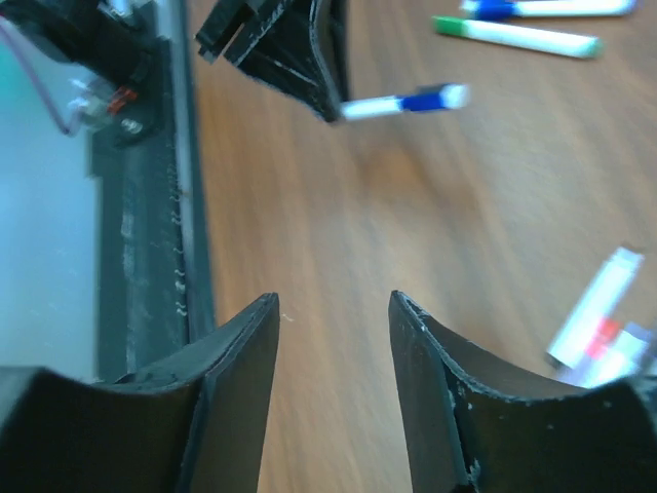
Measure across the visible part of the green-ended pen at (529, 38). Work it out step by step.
True size ≈ 12.4 cm
Edge pixels: (434, 25), (601, 49)
Size in the image = √((601 − 434)² + (49 − 25)²) = 169 px
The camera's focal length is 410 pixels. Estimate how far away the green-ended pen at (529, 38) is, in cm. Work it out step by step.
Distance = focal length × true size ÷ size in the image = 410 × 12.4 ÷ 169 = 30.1 cm
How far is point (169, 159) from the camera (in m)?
0.428
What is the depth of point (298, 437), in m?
0.300
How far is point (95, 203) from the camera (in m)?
0.458
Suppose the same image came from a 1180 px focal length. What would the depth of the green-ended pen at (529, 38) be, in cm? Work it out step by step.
Distance = focal length × true size ÷ size in the image = 1180 × 12.4 ÷ 169 = 86.6 cm
